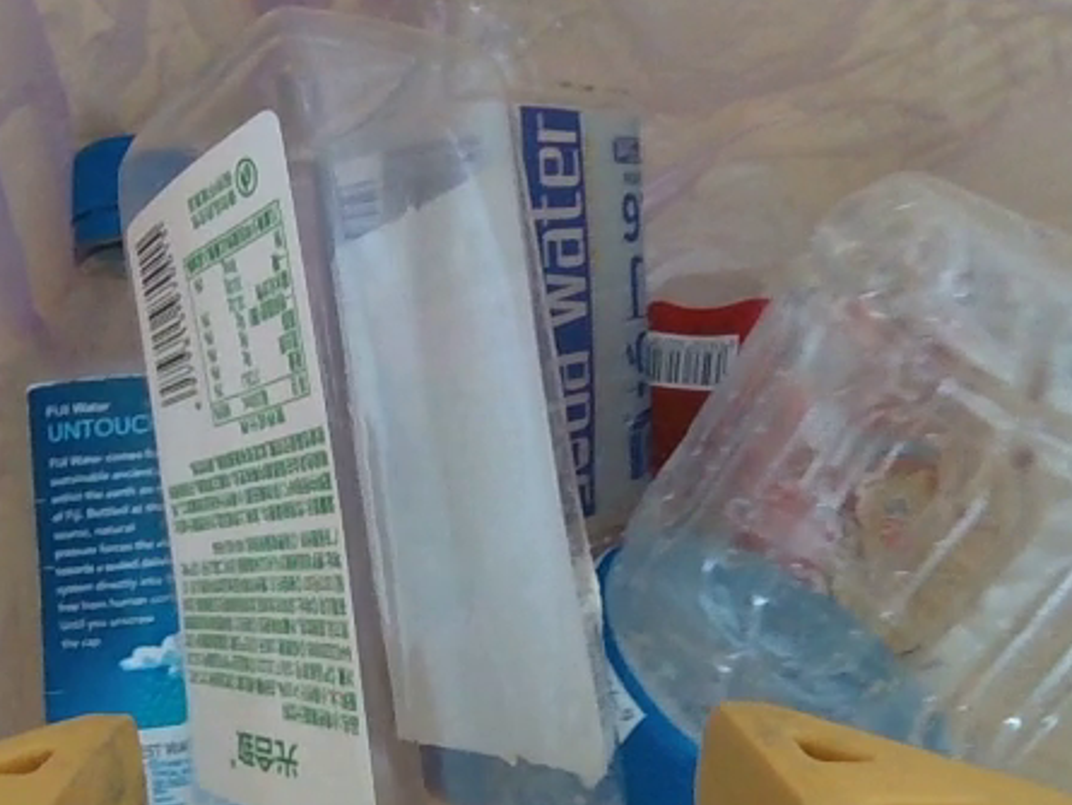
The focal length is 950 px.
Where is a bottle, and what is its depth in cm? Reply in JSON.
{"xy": [381, 548], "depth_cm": 12.5}
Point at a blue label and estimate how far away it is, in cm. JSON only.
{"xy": [104, 553], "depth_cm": 17.3}
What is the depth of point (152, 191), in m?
0.155
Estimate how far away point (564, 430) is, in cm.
13.8
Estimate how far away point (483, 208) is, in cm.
13.6
